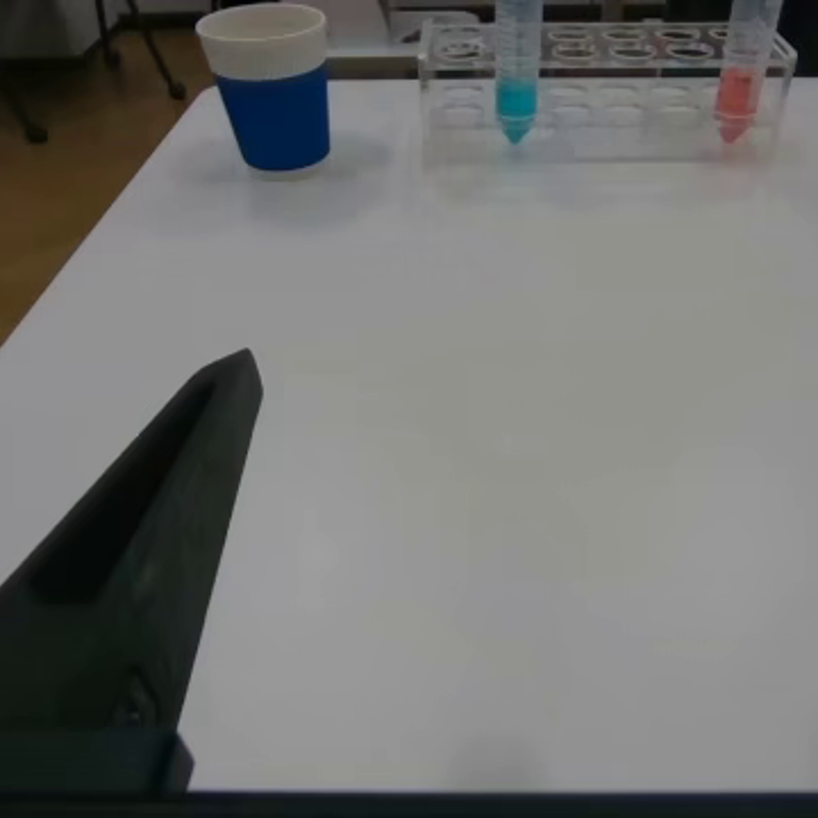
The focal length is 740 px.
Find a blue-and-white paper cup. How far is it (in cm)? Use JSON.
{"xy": [262, 42], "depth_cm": 41.5}
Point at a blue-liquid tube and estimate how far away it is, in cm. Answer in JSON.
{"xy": [519, 53], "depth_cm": 45.4}
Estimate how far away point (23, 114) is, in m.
2.242
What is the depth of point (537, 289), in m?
0.394
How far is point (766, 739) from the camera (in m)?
0.223
